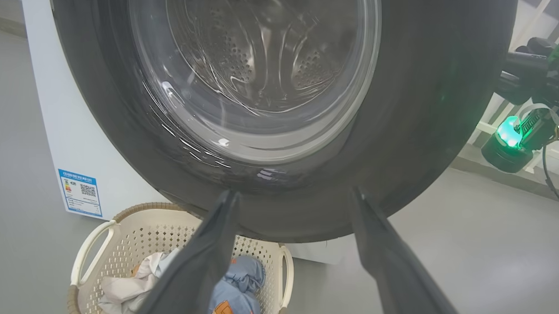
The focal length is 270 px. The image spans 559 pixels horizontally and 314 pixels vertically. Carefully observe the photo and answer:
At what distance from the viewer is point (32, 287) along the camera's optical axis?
0.464 m

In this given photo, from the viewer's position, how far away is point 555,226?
1.071 m

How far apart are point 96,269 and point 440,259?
2.647ft

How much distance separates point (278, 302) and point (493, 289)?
0.674 m

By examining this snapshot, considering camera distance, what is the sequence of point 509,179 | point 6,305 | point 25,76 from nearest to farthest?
point 6,305
point 25,76
point 509,179

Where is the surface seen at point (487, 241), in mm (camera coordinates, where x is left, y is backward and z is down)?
(-701, -875, 289)

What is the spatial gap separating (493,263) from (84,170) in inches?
42.47

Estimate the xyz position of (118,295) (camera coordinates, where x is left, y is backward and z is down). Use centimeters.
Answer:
(22.4, -40.3, 19.5)

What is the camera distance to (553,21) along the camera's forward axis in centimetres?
96.5

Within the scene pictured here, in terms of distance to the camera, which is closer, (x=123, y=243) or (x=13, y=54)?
(x=123, y=243)

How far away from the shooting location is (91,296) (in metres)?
0.392

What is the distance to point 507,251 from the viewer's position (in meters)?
0.860

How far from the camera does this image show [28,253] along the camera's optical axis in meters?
0.503

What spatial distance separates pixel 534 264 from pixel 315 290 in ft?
2.659

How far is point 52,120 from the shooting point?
43.6 cm

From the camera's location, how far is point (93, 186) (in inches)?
20.12

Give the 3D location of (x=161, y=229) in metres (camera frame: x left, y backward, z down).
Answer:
(0.211, -0.517, 0.132)

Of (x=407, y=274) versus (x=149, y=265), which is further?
(x=149, y=265)

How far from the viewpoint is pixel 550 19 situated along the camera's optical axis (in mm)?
963

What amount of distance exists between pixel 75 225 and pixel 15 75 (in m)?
0.699

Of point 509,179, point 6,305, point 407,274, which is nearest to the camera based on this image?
point 407,274

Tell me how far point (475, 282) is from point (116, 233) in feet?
2.850

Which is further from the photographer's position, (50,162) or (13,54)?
(13,54)
